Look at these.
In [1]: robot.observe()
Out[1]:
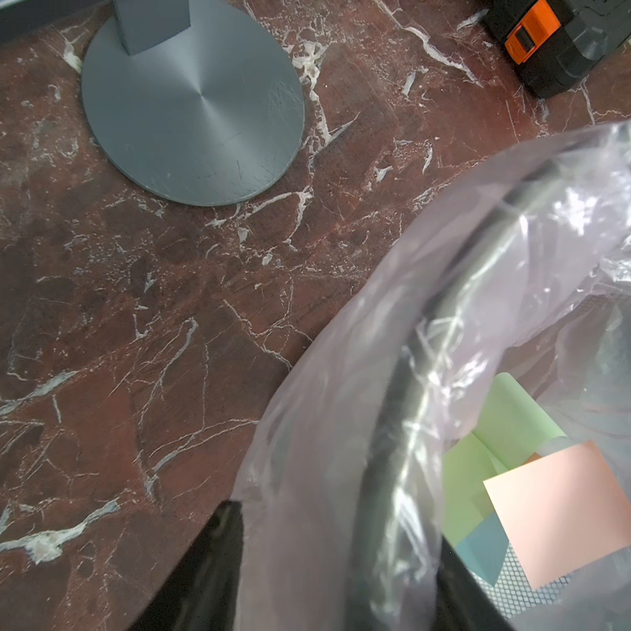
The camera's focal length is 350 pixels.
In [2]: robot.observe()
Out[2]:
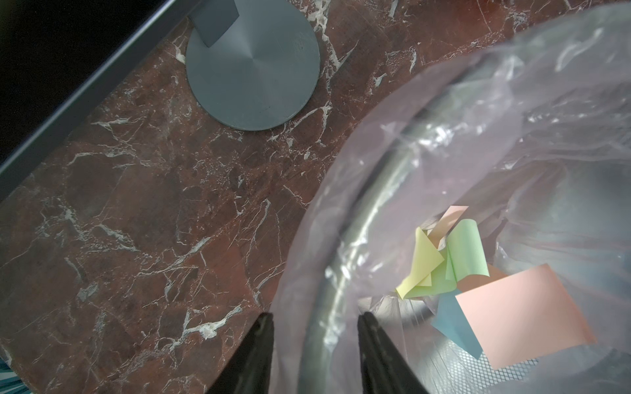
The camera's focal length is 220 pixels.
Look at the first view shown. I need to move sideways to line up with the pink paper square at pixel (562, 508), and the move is 14 cm right.
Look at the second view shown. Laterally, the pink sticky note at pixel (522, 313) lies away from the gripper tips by 16 cm right.
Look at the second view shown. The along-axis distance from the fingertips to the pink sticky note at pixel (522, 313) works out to 5 cm.
